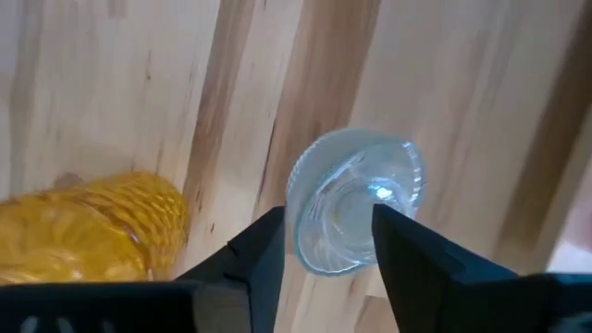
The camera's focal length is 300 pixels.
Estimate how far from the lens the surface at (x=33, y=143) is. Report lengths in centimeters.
16.9 cm
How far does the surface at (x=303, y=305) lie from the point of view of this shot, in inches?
8.0 in
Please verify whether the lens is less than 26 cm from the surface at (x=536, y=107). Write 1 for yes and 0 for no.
1
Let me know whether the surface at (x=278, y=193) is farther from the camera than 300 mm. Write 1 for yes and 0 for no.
0
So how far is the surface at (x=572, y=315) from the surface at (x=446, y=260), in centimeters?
2.9 cm
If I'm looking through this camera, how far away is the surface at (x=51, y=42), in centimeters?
16.0 cm
